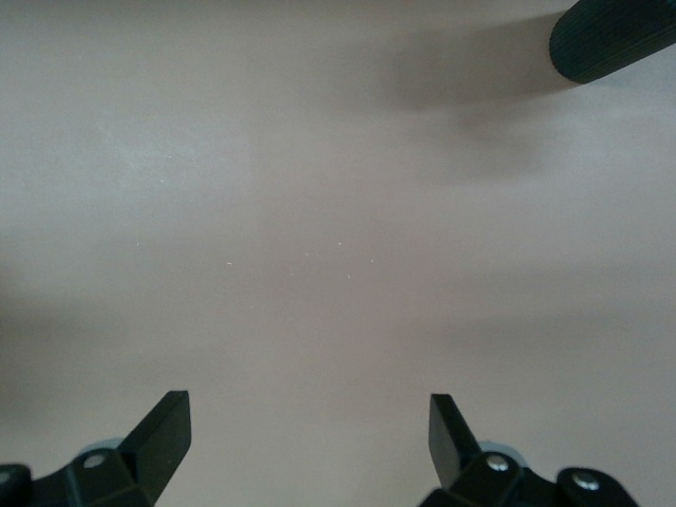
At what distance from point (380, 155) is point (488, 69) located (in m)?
0.179

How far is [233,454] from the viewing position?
0.616 metres

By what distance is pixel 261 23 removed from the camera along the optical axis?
528 millimetres

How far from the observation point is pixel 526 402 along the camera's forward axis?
1.960ft

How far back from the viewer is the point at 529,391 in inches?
23.41

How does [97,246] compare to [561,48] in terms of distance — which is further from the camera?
[97,246]

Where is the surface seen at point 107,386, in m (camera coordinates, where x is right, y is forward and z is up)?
(-0.347, 0.603, -0.195)

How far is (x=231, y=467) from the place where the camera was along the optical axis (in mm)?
619

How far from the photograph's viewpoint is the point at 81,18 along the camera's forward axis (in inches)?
20.86

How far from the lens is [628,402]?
0.595m

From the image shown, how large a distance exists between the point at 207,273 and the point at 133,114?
23.5 centimetres

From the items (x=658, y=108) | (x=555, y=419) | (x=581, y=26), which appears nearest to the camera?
(x=581, y=26)

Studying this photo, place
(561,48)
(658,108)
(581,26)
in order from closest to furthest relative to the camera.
(581,26), (561,48), (658,108)

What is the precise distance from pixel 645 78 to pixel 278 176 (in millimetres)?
502

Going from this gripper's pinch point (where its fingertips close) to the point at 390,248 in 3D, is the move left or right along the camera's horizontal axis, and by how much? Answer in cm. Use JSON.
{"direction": "right", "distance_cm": 7.9}

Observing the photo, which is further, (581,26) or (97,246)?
(97,246)

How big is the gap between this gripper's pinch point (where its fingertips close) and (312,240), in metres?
0.413

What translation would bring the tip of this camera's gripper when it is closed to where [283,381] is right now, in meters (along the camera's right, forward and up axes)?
(-0.073, 0.434, -0.126)

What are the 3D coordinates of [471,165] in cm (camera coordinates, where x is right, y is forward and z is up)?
(17.7, 55.0, 12.1)

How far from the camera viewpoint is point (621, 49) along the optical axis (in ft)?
1.362

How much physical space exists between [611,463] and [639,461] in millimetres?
42

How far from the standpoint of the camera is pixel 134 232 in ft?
1.868

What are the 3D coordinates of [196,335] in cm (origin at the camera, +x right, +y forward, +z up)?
(-20.8, 58.9, -11.6)

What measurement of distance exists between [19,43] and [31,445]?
0.576 metres

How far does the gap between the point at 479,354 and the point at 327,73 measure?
442mm

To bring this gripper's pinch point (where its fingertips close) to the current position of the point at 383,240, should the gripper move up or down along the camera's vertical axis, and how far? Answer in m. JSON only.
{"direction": "up", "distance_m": 0.080}

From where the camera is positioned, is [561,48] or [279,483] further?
[279,483]
